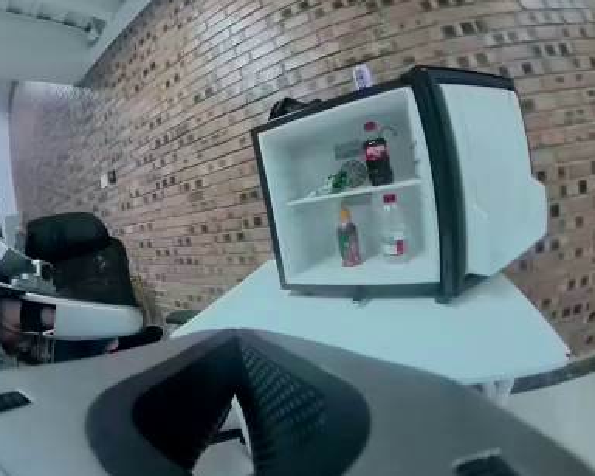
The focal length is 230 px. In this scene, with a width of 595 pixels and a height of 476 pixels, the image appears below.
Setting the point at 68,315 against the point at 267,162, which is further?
the point at 267,162

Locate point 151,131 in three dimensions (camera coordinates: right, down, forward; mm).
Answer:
(-843, -631, 1101)

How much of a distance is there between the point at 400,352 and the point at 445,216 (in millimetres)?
266

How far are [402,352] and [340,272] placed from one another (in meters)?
0.28

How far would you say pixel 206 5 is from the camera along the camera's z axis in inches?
31.14

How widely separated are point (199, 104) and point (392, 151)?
90.9 centimetres

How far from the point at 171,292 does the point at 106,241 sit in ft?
2.39

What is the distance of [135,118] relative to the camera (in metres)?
1.12

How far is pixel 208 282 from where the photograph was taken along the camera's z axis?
4.051 ft

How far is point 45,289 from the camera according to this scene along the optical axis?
0.15m

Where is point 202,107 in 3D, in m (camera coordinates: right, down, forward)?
(-0.444, -0.639, 0.964)

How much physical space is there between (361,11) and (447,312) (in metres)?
1.00

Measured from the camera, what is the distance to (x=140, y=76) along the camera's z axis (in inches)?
40.41

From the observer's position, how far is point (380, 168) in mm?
566

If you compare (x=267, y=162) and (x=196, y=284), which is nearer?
(x=267, y=162)

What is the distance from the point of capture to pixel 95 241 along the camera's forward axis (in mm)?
685

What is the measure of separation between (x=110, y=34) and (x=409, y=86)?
2067 millimetres

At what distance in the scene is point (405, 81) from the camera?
0.43 m

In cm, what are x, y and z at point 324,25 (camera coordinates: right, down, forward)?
(15.1, -80.7, 71.2)

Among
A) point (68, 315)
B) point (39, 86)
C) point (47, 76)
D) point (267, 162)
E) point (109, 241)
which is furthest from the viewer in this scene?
point (39, 86)

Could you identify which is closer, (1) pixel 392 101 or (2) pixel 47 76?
(1) pixel 392 101

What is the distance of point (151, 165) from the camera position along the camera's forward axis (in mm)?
1164

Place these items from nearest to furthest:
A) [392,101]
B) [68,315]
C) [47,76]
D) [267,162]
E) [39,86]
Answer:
1. [68,315]
2. [392,101]
3. [267,162]
4. [47,76]
5. [39,86]
